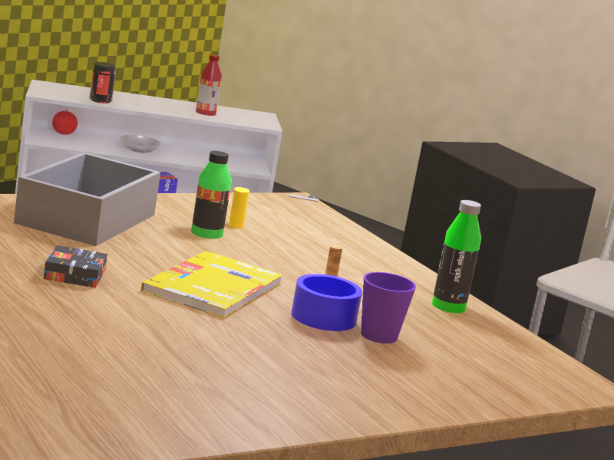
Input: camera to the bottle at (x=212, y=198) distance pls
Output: Close to 2.10 m.
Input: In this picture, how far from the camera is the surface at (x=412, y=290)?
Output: I'd say 1.80 m.
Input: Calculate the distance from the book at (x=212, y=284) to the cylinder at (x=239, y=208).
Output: I'd say 0.32 m.
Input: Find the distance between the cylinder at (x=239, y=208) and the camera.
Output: The depth is 2.18 m.
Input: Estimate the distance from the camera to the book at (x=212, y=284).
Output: Depth: 1.89 m.
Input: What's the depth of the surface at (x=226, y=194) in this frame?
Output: Roughly 2.11 m from the viewpoint.
